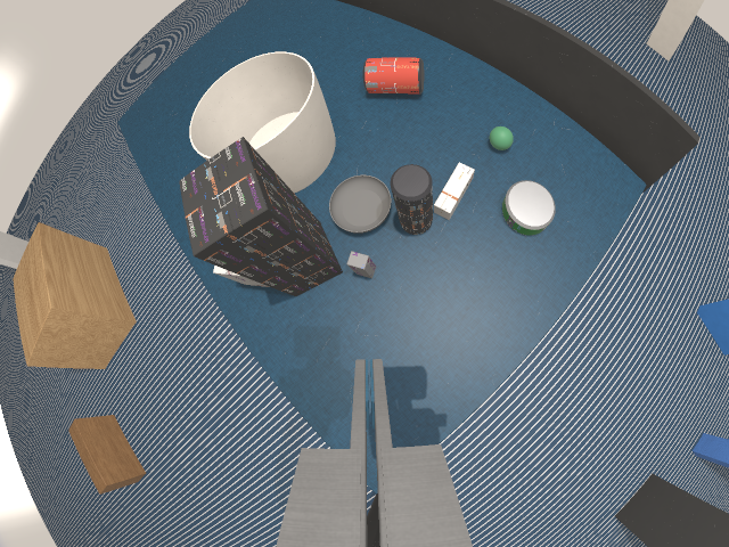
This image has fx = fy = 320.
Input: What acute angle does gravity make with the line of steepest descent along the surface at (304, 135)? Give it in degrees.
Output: 3
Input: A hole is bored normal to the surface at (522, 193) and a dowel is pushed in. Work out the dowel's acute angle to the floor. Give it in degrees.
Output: 90
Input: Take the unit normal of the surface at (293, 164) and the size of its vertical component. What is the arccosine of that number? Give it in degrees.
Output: 85
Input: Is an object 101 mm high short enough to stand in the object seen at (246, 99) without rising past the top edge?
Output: yes
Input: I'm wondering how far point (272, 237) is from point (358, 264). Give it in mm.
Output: 155
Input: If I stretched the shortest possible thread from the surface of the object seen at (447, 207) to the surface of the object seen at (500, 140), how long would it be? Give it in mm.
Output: 69
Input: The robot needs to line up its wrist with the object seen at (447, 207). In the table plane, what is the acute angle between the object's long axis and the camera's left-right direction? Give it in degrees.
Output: 57
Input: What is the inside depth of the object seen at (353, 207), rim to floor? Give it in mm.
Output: 20
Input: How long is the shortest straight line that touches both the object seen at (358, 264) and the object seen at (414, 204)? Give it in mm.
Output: 73
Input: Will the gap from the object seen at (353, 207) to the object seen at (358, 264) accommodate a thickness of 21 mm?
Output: yes
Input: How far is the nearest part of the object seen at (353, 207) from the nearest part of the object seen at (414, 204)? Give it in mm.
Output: 15
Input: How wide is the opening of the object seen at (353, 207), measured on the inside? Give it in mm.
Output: 99
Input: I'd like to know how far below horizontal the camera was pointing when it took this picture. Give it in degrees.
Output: 73
